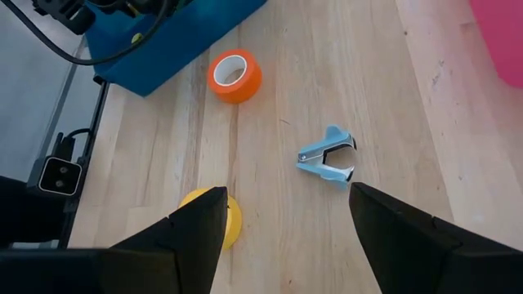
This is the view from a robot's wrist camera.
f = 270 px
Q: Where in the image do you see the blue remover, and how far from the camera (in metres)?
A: column 327, row 157, 0.251 m
